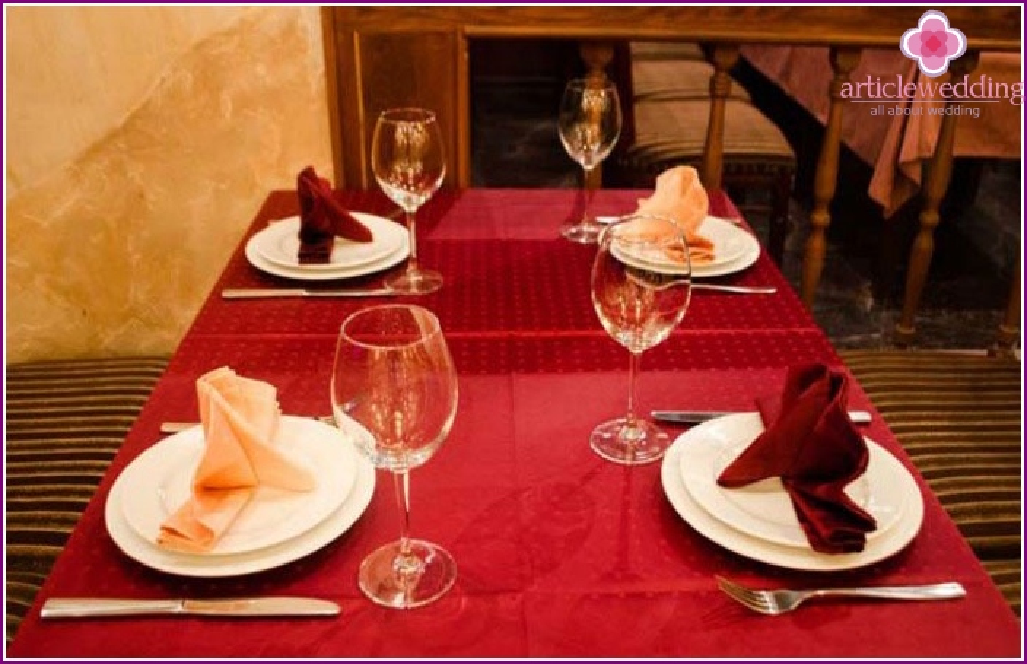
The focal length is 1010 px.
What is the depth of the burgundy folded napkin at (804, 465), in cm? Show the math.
Opposite edges: (750, 444), (876, 530)
Physical span across the view: about 12.8 cm
Apparent span = sqrt((876 - 750)^2 + (530 - 444)^2) = 153 px
Distance = focal length * physical span / apparent span = 1010 * 12.8 / 153 = 84.5 cm
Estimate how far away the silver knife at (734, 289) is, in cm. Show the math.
Opposite edges: (691, 286), (776, 292)
Physical span across the view: about 11.2 cm
Apparent span = sqrt((776 - 691)^2 + (292 - 286)^2) = 85 px
Distance = focal length * physical span / apparent span = 1010 * 11.2 / 85 = 133.1 cm
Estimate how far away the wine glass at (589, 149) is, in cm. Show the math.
Opposite edges: (590, 76), (590, 243)
Physical span across the view: about 25.7 cm
Apparent span = 243 - 76 = 167 px
Distance = focal length * physical span / apparent span = 1010 * 25.7 / 167 = 155.4 cm
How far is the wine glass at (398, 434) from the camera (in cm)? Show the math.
Opposite edges: (394, 304), (394, 608)
Physical span across the view: about 23.1 cm
Apparent span = 608 - 304 = 304 px
Distance = focal length * physical span / apparent span = 1010 * 23.1 / 304 = 76.7 cm
